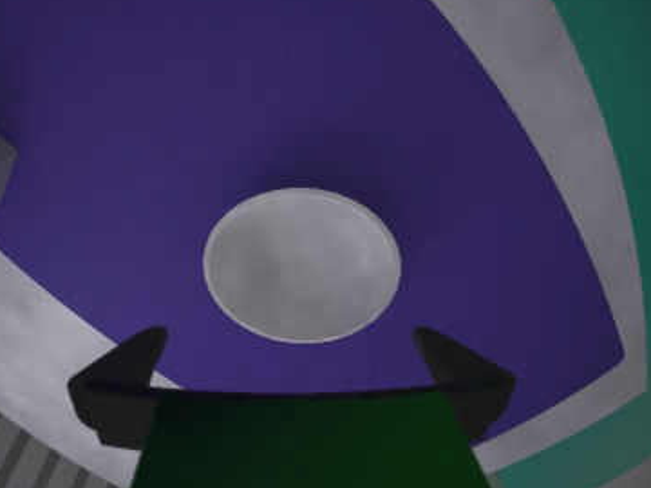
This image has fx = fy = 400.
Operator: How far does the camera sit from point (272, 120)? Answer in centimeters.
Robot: That's 18.2 centimeters.
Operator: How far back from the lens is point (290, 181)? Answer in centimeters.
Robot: 20.1 centimeters or so.
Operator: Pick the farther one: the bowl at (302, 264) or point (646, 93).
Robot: Point (646, 93) is deeper.
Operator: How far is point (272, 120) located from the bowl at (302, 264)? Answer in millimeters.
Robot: 83 millimeters or so.
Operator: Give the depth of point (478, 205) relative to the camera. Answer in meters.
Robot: About 0.210 meters.
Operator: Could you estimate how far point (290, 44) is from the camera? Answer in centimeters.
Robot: 16.2 centimeters from the camera.
